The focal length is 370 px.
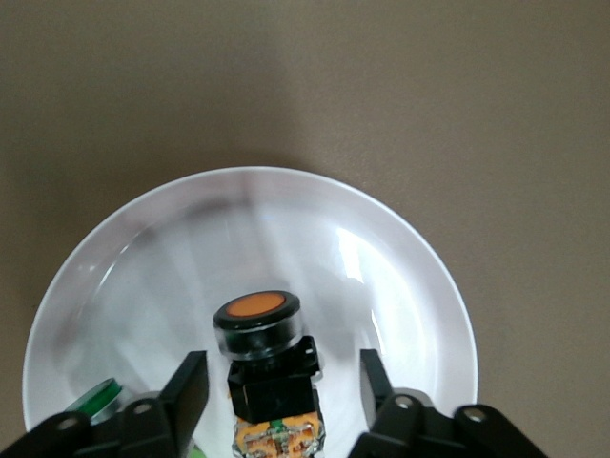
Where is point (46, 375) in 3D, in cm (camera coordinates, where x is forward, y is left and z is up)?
(14.7, 10.5, -5.8)

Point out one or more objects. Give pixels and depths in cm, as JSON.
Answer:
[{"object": "small green-capped switch", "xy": [95, 396], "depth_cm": 14.0}, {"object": "plate", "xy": [382, 219], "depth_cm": 15.3}]

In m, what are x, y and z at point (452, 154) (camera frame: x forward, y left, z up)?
(0.166, -0.066, 0.035)

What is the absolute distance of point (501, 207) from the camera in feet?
0.558

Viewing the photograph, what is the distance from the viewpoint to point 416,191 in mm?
166

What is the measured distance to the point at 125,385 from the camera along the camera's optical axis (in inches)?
6.12

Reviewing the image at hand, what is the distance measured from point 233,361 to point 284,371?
2.0 cm

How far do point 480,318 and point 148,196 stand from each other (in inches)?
6.21

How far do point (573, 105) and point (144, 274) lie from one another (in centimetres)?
20.7

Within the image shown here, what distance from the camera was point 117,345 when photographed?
15.9cm

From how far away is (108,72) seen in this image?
0.152m

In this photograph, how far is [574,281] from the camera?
17.6 cm

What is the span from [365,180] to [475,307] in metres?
0.080

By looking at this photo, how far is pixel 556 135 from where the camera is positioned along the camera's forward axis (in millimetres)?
169

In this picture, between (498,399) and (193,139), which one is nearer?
(193,139)

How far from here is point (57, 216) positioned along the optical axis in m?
0.156

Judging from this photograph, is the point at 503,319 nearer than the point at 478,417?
No

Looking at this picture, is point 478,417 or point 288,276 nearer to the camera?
point 478,417
